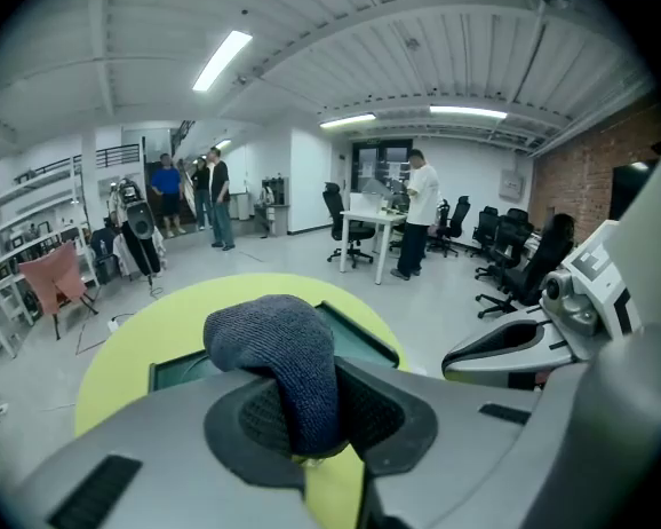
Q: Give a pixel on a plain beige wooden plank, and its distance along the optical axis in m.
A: I can't answer that: there isn't a plain beige wooden plank in the photo.
